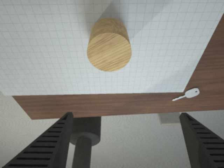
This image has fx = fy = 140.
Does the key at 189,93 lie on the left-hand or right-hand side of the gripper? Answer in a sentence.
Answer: To center on the key at 189,93, the arm must translate right.
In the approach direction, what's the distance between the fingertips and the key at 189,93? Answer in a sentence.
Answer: The fingertips would draw even with the key at 189,93 after a forward move of 11.6 centimetres.
